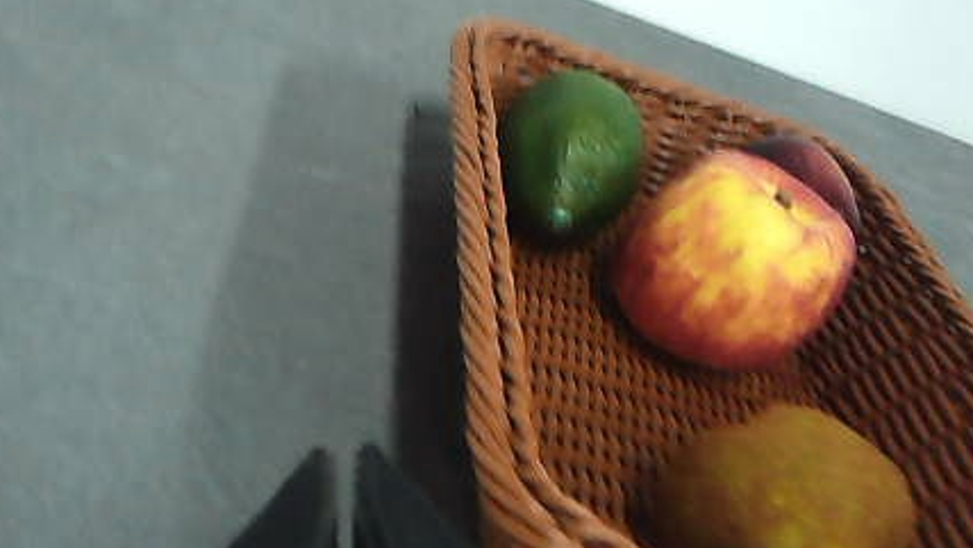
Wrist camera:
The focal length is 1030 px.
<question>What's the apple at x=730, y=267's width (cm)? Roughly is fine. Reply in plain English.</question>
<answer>Measured across, the apple at x=730, y=267 comes to 7 cm.</answer>
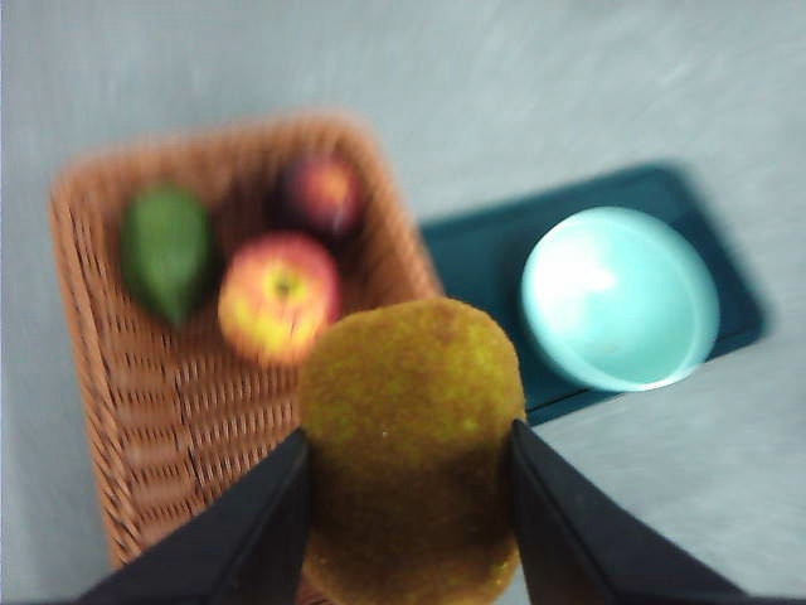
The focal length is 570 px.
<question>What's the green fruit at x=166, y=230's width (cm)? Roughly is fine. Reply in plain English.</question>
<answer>Measured across, the green fruit at x=166, y=230 comes to 5 cm.</answer>
